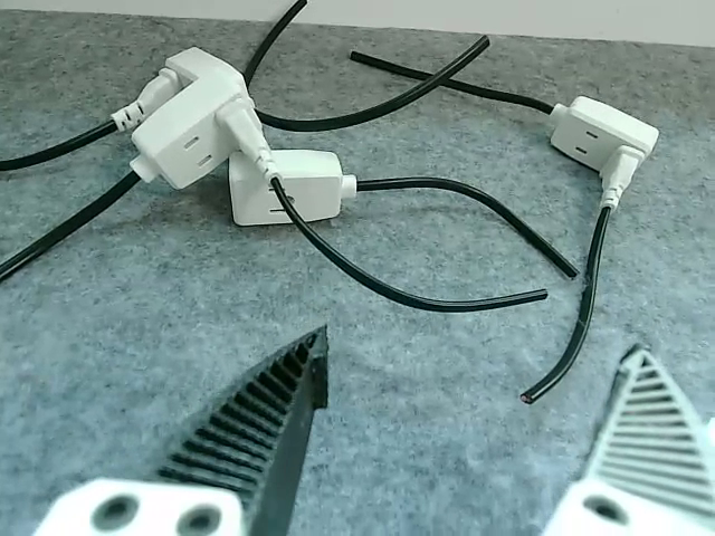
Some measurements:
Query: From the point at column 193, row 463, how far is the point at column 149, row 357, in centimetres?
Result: They're about 11.0 centimetres apart.
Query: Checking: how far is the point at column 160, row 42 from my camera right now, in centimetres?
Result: Approximately 29.4 centimetres.
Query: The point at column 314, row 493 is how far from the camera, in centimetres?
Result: Close to 16.2 centimetres.
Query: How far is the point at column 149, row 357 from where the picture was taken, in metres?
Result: The camera is 0.181 metres from the point at column 149, row 357.
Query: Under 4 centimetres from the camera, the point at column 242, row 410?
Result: no
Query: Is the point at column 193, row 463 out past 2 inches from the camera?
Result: yes
